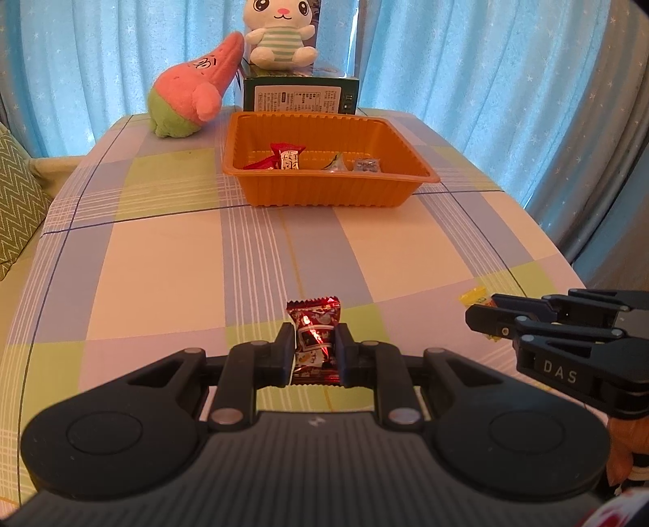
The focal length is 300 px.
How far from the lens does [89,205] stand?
1.129 feet

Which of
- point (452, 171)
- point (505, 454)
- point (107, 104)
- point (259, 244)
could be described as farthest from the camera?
point (107, 104)

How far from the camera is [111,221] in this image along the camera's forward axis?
1.083 ft

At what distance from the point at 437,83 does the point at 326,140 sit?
1.686 feet

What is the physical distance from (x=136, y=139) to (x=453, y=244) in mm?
592

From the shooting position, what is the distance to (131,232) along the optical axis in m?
0.323

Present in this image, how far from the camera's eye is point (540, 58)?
596 mm

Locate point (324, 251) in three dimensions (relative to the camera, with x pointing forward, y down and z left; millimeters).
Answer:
(342, -6, -10)

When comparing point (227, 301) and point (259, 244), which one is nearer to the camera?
point (227, 301)

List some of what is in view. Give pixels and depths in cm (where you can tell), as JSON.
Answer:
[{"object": "orange tray", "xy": [260, 190], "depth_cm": 34.9}, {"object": "red candy", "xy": [314, 339], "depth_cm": 14.7}, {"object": "yellow candy", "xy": [473, 295]}]

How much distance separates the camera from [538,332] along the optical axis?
0.414 ft

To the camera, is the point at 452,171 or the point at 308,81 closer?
the point at 308,81

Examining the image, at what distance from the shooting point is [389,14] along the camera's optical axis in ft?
2.021

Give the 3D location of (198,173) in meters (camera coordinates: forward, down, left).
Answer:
(0.419, -0.125, 0.175)

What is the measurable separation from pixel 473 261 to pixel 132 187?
48.9cm

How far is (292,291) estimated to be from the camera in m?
0.298

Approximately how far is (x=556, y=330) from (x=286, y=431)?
14.5cm

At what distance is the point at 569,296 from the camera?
154 millimetres
